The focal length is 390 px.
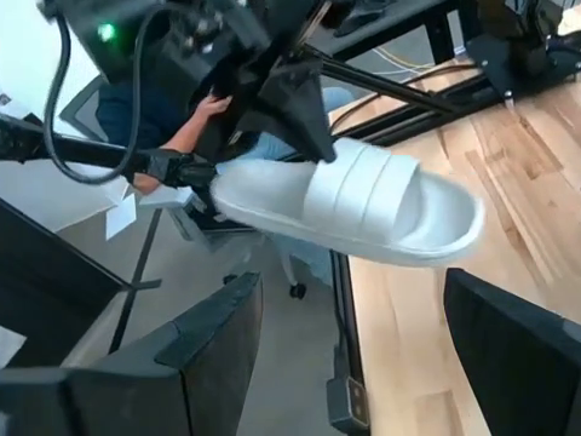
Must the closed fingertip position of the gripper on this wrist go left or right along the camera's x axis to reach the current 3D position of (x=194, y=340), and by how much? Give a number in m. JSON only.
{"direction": "left", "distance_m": 0.035}

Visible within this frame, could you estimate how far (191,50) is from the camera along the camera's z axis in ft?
0.836

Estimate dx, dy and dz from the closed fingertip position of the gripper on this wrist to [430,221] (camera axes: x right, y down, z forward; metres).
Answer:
(0.087, -0.016, 0.182)

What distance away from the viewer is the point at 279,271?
182.5cm

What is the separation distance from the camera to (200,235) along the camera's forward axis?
61.70 inches

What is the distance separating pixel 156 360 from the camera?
0.203ft

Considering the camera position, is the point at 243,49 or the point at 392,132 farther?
the point at 392,132

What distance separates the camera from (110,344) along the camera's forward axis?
2.077 meters

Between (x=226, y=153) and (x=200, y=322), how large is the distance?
0.899ft

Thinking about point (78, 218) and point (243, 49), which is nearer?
point (243, 49)

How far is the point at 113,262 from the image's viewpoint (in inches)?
103.37

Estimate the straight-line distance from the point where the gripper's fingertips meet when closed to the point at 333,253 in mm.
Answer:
497

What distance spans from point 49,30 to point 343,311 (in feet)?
8.860

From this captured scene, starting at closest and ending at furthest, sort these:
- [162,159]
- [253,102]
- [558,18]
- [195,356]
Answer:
[195,356], [253,102], [558,18], [162,159]

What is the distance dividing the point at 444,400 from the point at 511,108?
18.16 inches

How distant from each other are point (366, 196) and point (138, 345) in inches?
9.14

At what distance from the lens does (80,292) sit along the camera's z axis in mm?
2151

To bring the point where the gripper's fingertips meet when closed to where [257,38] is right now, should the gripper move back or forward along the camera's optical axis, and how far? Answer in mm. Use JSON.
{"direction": "forward", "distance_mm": 138}

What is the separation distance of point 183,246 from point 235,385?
2355mm

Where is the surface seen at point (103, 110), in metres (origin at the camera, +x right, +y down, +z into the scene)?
(-0.612, -0.353, 1.340)

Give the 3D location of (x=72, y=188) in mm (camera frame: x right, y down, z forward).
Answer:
(-1528, -209, 2877)

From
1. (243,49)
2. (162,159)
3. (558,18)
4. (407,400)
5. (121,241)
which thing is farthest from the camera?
(121,241)

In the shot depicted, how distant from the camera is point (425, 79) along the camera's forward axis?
0.760m

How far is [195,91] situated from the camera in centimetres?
26.6

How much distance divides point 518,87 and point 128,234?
262.8 centimetres

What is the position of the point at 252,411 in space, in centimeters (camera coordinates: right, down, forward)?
(-13.6, 70.3, 144.2)

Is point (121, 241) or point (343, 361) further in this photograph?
point (121, 241)
